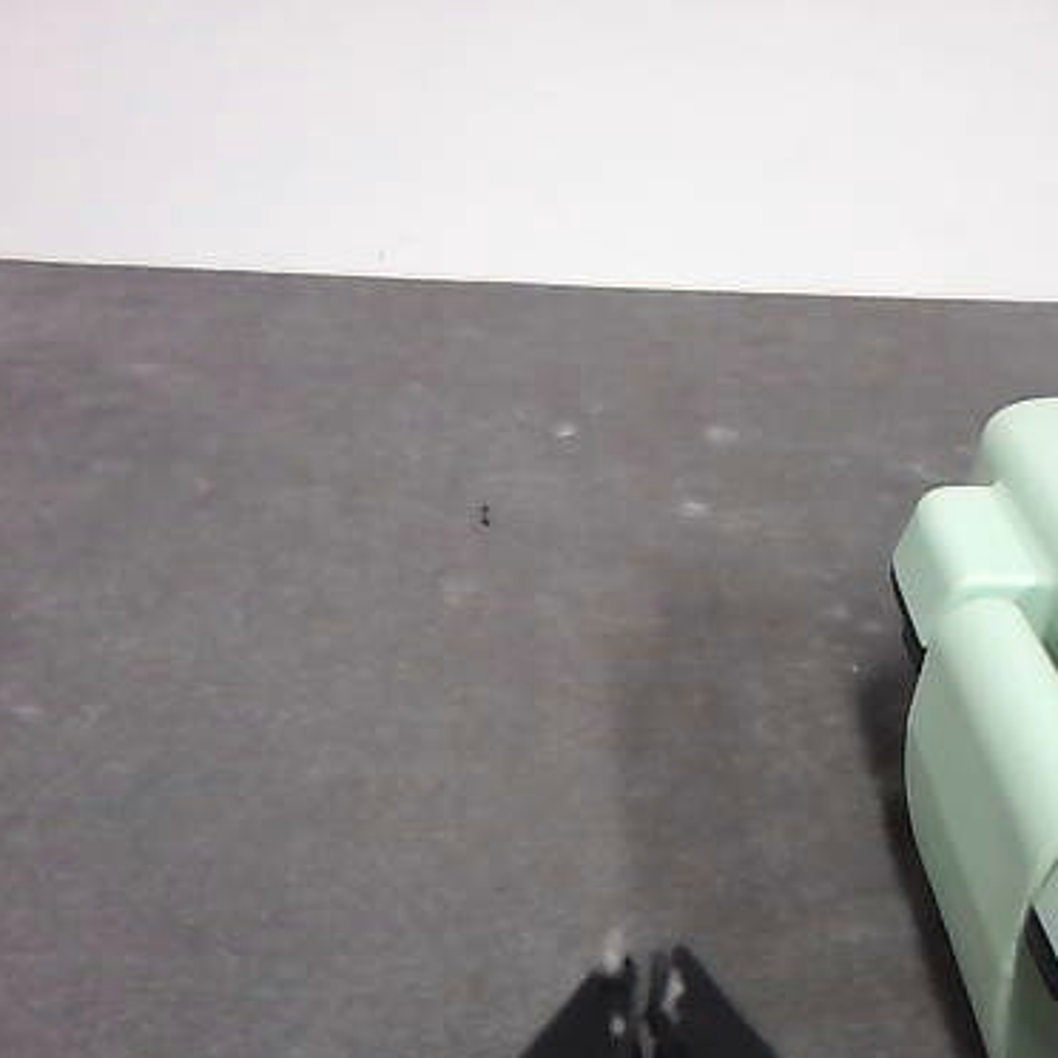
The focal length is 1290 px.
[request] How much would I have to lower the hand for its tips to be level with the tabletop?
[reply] To bring its tips level with the tabletop, the hand must descend 4.6 in.
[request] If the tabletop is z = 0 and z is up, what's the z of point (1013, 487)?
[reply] Point (1013, 487) is 3.3 in above the tabletop.
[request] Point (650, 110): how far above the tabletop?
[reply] Point (650, 110) is 3.4 in above the tabletop.
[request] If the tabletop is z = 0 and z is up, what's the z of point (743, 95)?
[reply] Measured up from the tabletop, point (743, 95) is at 3.7 in.
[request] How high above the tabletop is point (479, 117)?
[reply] Point (479, 117) is 3.2 in above the tabletop.
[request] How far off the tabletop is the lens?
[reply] The camera is 8.3 in above the tabletop.
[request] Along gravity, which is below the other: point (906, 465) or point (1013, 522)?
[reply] The one that's lower is point (906, 465).
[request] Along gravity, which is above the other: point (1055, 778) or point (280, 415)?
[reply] The one that's higher is point (1055, 778).
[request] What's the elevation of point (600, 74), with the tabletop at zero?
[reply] Measured up from the tabletop, point (600, 74) is at 4.0 in.
